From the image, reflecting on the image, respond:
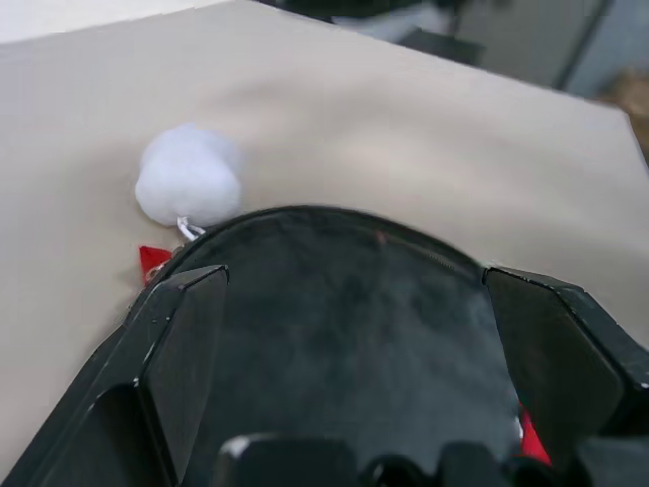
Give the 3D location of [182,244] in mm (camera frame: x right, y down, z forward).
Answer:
(-74, -1, 209)

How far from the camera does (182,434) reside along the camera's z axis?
0.068 meters

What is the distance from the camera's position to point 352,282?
0.656ft

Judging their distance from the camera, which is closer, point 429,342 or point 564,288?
point 564,288

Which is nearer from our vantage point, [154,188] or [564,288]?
[564,288]

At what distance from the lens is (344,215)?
22.1cm

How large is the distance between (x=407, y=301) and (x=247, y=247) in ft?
0.274

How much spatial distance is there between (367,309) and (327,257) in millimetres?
35

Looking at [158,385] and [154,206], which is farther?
[154,206]

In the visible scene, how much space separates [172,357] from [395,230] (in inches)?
7.01

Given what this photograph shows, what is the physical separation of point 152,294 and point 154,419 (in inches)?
0.88

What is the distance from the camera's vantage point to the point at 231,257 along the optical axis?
0.188m

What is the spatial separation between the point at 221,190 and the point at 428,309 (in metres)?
0.123

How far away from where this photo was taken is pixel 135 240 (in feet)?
0.665

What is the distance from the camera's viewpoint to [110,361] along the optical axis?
2.36 inches

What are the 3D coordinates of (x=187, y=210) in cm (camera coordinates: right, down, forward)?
(-7.2, -1.8, 20.9)

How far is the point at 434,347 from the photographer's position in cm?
18.4

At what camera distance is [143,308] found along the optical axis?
6.9 cm

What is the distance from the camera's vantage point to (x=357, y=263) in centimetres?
21.0

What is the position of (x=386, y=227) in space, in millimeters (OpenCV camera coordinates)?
(35, -10, 228)

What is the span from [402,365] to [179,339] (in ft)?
0.413
